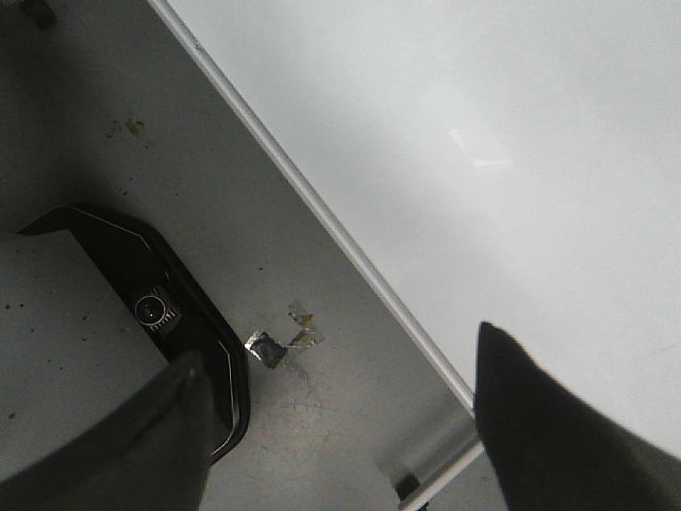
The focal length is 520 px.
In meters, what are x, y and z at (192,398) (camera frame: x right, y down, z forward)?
(-0.027, 0.029, 0.099)

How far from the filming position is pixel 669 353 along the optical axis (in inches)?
11.24

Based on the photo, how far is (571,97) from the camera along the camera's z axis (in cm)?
25.7

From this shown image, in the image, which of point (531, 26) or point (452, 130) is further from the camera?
point (452, 130)

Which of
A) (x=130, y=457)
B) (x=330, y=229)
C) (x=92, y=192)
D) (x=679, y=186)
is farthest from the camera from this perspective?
(x=92, y=192)

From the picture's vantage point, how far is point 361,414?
3.530 feet

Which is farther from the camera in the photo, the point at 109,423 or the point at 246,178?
the point at 246,178

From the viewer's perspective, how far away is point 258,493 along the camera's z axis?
1.05 meters

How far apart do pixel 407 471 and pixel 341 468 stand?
0.14 metres

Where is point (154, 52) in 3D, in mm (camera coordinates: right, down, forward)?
(-380, -397, 1100)

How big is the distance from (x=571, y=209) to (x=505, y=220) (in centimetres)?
4.0

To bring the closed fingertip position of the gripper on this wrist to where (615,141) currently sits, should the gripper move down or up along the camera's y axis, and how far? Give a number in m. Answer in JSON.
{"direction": "up", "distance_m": 0.081}

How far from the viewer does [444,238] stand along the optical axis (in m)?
0.35

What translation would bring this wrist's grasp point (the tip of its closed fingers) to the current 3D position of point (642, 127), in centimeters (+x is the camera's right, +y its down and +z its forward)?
(13.7, -8.5, 12.6)

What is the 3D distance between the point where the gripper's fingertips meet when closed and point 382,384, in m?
1.00

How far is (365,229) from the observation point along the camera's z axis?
0.40 metres

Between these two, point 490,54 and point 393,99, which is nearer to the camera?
point 490,54

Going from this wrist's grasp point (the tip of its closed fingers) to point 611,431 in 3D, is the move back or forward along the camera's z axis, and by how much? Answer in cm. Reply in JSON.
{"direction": "back", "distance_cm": 3.9}

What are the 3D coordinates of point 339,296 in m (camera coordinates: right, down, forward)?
(0.006, 0.110, 1.087)

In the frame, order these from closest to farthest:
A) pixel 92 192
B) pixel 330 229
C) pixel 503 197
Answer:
pixel 503 197, pixel 330 229, pixel 92 192

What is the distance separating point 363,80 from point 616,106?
0.15m

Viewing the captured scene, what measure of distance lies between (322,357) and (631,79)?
90.9 centimetres

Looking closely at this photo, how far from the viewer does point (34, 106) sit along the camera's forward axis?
1.07 m

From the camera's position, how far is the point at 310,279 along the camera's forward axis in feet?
3.56

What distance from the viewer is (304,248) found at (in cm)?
108.7

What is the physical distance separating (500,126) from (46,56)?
43.16 inches
